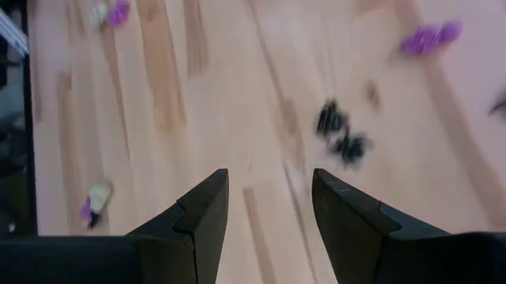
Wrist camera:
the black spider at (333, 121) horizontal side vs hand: Right
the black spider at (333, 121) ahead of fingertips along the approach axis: 101 millimetres
